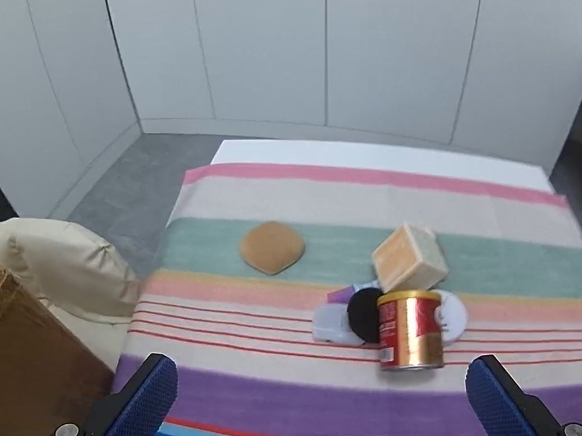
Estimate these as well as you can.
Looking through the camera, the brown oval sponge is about 37.3 centimeters away.
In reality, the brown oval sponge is 6.5 centimeters wide.
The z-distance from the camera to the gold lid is 27.6 centimeters.
